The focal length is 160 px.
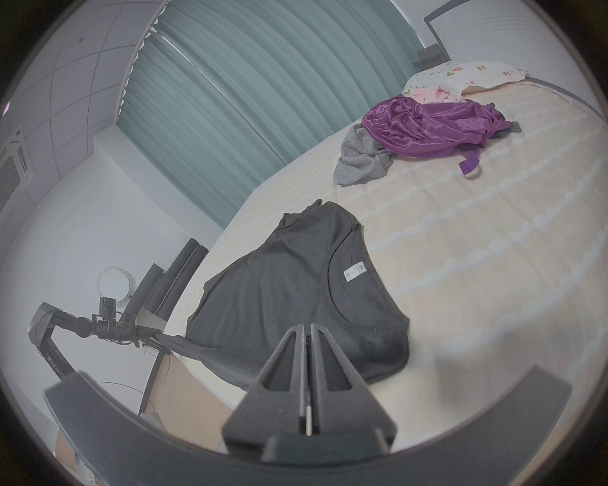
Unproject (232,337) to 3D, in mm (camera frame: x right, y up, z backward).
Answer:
(-141, -187, -283)

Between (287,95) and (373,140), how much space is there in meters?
1.408

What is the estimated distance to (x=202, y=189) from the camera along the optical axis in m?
2.159

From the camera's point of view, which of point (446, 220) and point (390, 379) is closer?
point (390, 379)

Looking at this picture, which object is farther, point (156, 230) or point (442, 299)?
point (156, 230)

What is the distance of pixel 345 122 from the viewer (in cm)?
125.3

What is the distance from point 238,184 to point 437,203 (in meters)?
2.208

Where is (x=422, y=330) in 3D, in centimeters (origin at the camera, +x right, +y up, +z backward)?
(11.5, -8.4, -12.6)

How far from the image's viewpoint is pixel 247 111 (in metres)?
1.306

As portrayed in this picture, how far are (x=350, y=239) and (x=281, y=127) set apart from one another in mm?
1609

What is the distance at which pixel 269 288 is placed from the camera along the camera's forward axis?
32.0cm

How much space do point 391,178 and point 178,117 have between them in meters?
2.390

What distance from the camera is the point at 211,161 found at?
5.880ft

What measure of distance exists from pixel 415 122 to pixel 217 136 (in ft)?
6.630

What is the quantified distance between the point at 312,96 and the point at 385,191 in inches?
57.19

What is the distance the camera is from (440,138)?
217 mm

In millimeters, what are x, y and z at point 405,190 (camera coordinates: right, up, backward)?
(183, 94, -258)

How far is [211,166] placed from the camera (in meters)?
1.855

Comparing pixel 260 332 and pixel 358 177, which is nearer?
pixel 260 332

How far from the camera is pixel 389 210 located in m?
0.256

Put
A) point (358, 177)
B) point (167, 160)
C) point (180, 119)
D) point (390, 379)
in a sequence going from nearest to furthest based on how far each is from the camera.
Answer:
point (390, 379) → point (358, 177) → point (180, 119) → point (167, 160)

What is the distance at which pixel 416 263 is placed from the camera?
17.2 centimetres

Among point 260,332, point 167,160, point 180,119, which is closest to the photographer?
point 260,332
